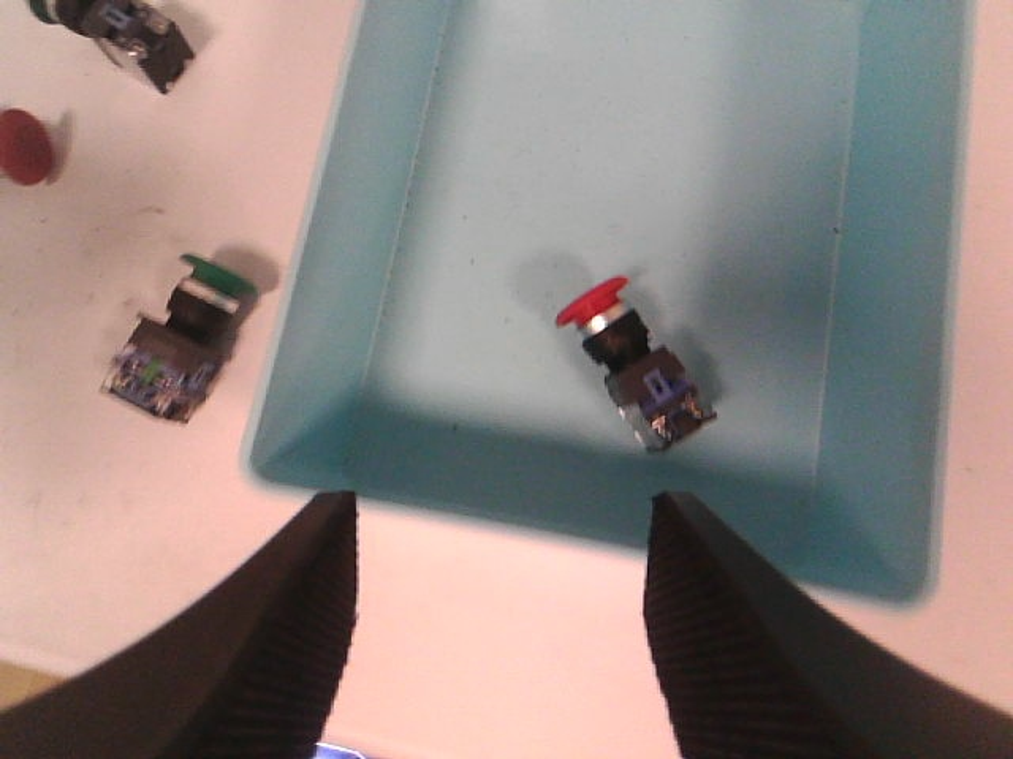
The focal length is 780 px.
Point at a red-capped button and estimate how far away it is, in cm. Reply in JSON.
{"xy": [599, 299], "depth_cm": 33.8}
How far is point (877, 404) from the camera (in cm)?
30.6
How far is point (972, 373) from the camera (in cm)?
37.0
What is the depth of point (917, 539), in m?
0.260
